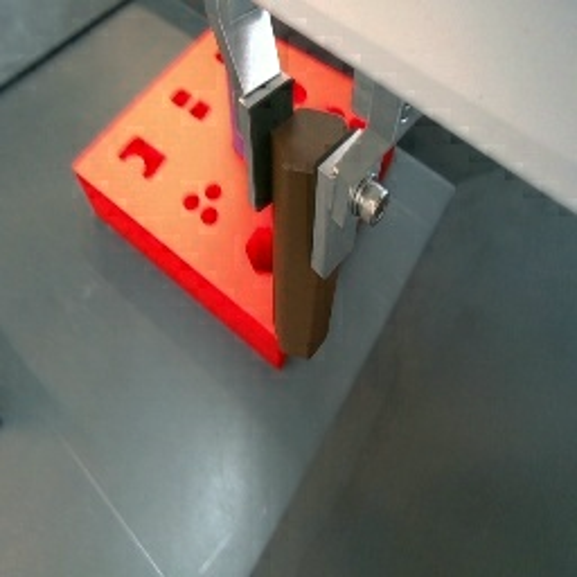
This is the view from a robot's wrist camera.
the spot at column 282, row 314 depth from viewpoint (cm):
18.0
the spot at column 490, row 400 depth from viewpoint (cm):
20.3
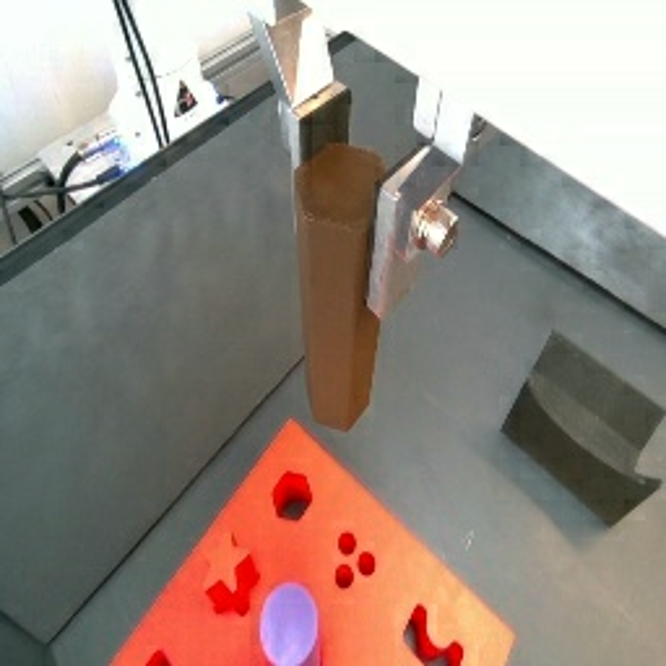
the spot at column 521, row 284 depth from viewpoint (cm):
54.2
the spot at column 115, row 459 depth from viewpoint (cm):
37.5
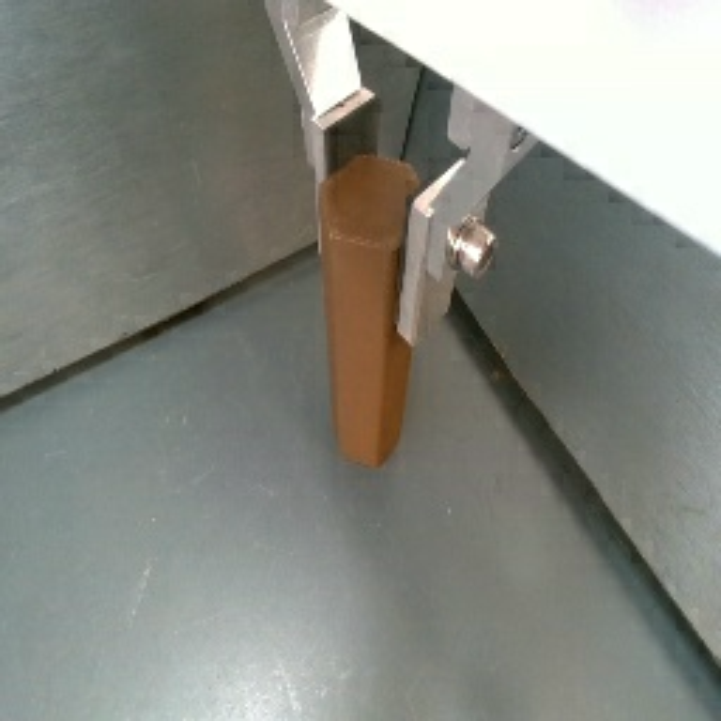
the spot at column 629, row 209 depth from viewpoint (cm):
18.5
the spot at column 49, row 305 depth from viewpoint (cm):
20.5
